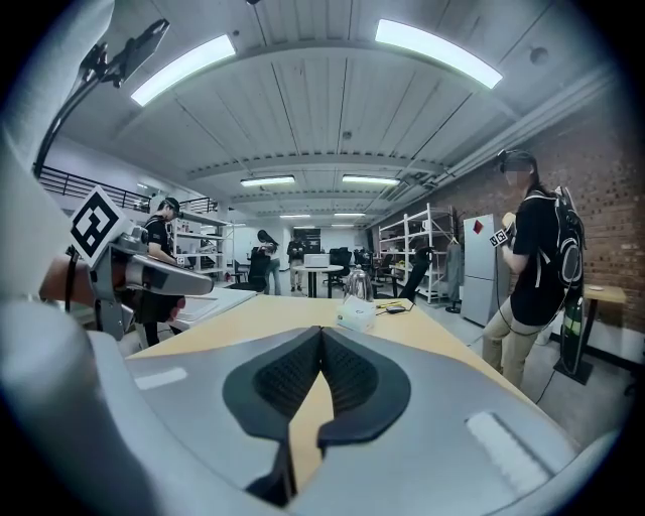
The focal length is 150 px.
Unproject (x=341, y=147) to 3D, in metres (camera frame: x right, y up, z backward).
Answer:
(0.301, 1.770, -2.317)

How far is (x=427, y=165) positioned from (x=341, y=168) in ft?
5.86

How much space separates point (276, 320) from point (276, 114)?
7.620 feet

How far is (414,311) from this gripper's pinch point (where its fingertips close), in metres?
0.76

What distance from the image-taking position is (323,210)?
4.97 m

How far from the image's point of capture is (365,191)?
4264 millimetres

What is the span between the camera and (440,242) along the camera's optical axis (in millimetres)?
2877

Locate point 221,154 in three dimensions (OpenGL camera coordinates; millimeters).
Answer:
(-1864, 1747, -2189)

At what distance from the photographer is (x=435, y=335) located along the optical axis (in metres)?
0.43

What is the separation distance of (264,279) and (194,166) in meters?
2.79

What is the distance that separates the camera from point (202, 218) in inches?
106.38

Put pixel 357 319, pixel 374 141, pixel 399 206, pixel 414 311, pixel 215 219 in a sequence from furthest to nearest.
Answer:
1. pixel 399 206
2. pixel 215 219
3. pixel 374 141
4. pixel 414 311
5. pixel 357 319

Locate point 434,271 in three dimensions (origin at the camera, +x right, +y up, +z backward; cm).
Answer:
(220.2, -41.7, -261.0)

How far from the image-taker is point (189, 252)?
274.4 cm

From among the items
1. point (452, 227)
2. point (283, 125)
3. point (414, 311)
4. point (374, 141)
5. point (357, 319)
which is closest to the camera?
point (357, 319)

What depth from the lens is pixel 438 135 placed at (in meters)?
1.68

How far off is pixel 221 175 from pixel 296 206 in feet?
8.15

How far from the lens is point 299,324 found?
1.974 feet

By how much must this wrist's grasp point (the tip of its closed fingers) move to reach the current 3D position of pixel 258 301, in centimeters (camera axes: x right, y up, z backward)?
(-39.2, -26.1, -75.7)

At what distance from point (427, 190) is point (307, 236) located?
159.99 inches

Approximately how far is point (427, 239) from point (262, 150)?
3.94 meters

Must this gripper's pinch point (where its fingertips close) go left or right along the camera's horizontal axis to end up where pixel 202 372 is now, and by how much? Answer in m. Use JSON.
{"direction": "left", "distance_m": 0.049}

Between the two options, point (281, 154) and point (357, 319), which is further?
point (281, 154)

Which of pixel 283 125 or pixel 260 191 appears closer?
pixel 283 125

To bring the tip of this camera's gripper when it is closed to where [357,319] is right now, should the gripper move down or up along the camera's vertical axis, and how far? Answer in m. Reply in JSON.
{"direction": "down", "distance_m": 0.201}

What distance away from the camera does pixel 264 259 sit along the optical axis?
2771mm

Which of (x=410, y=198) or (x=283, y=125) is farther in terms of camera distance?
(x=410, y=198)
